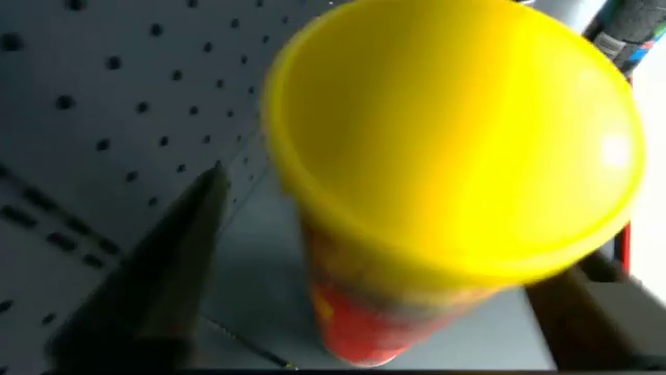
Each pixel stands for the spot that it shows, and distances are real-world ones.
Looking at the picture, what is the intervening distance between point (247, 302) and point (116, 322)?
182 mm

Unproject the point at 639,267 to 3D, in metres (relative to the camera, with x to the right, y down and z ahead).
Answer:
(0.237, 0.055, 0.263)

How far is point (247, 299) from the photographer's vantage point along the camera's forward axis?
0.243 metres

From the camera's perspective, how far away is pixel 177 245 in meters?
0.087

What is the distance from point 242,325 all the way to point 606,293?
210mm

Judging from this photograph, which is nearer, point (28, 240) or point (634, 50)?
point (28, 240)

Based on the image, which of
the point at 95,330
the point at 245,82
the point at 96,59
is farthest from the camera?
the point at 245,82

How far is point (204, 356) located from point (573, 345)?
21.3cm

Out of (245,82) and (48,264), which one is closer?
(48,264)

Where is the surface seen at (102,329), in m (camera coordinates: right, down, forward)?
(-0.045, 0.026, 0.066)

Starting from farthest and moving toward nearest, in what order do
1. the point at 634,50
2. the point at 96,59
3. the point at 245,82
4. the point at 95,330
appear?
the point at 634,50, the point at 245,82, the point at 96,59, the point at 95,330

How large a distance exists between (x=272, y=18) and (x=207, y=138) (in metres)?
0.098

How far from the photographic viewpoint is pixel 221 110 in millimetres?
224

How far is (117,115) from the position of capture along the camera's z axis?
15.6cm

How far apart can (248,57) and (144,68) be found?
8.5 cm

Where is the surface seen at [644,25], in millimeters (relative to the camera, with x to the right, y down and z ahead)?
(295, -160, 322)

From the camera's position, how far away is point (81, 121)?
141mm

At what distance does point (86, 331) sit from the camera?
0.066m

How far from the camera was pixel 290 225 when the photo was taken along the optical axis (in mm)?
274

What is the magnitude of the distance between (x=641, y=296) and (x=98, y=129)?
0.194 meters

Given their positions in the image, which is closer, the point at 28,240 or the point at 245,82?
the point at 28,240

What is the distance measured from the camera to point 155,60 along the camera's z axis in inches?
6.49

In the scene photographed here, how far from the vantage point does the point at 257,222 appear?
0.276m
